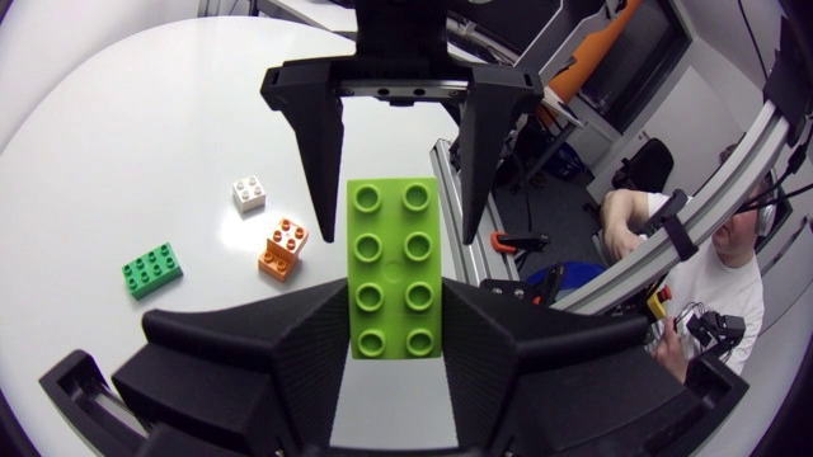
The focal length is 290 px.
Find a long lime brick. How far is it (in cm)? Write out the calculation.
Location: (394, 269)
Opposite edges: (346, 270), (439, 267)
Size in pixels = √((439 − 346)² + (270 − 267)²) = 93 px
Physical size ≈ 3.1 cm
Distance = focal length × physical size ÷ size in pixels = 290 × 3.1 ÷ 93 = 9.7 cm
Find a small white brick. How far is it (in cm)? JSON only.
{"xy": [249, 192], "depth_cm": 30.0}
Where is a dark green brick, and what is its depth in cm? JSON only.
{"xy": [151, 269], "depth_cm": 19.7}
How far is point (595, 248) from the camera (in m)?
2.005
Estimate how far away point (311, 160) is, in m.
0.127
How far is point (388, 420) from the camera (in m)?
0.222
